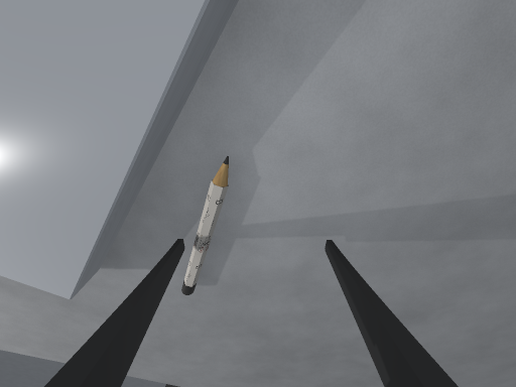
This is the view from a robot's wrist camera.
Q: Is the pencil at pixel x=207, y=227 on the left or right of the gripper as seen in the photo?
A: left
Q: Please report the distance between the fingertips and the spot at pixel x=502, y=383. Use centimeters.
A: ~43.4 cm
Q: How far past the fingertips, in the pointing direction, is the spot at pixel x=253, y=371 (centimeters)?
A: ~2.7 cm
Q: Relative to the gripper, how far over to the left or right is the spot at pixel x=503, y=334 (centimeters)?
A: 25.9 cm right
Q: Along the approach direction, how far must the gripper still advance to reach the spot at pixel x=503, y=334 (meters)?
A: ~0.013 m
